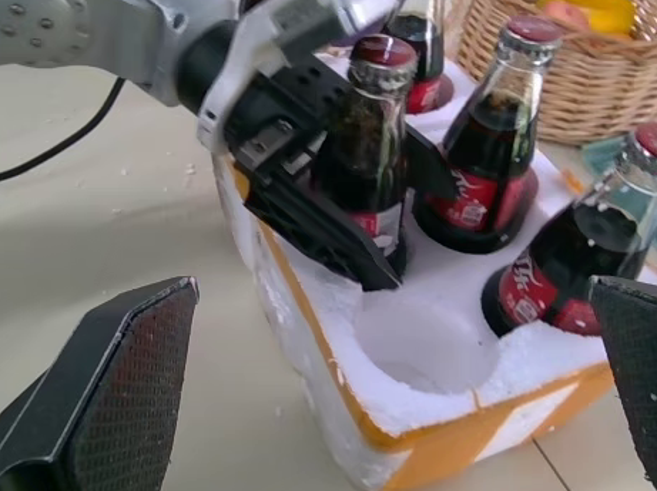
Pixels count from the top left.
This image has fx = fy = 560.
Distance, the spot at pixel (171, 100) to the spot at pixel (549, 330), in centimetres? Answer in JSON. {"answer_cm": 20.5}
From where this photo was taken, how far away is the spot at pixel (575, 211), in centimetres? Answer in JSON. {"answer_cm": 24.2}
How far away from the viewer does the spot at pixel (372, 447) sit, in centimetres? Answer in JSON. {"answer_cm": 21.9}
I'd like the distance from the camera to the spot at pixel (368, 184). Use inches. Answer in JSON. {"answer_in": 9.9}
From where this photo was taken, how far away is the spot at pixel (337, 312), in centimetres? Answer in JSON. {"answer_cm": 24.8}
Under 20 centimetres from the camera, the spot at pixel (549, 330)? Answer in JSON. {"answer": false}
